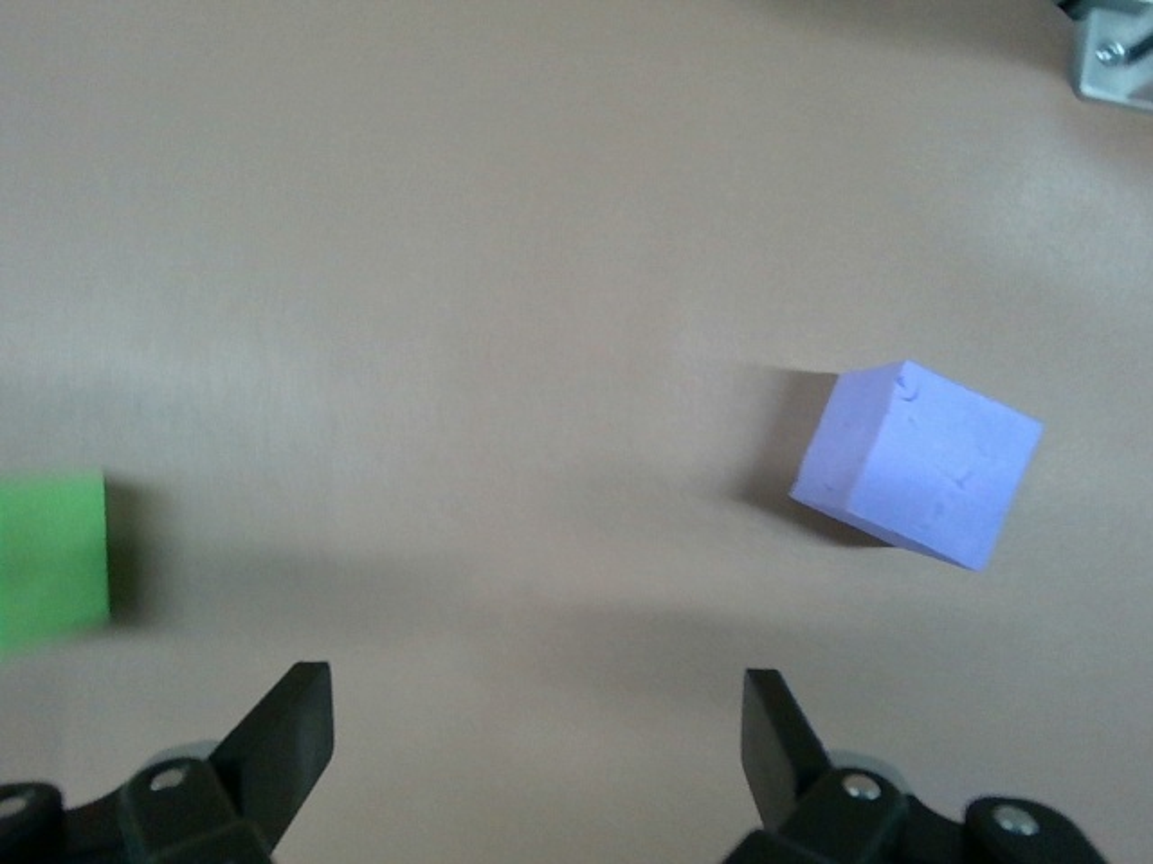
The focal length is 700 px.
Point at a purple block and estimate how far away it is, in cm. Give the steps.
Position in the image: (914, 459)
Edge pixels: (823, 419), (1011, 499)
Span in the image = √((1011 − 823)² + (499 − 419)²) = 204 px
Physical span ≈ 7.9 cm
Distance = focal length × physical span ÷ span in the image = 700 × 7.9 ÷ 204 = 27.1 cm
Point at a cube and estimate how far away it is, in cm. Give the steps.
Position in the image: (54, 530)
Edge pixels: (54, 477), (54, 636)
Span in the image = 636 − 477 = 159 px
Physical span ≈ 6.0 cm
Distance = focal length × physical span ÷ span in the image = 700 × 6.0 ÷ 159 = 26.4 cm
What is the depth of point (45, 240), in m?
0.29
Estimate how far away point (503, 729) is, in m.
0.30
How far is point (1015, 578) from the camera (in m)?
0.33
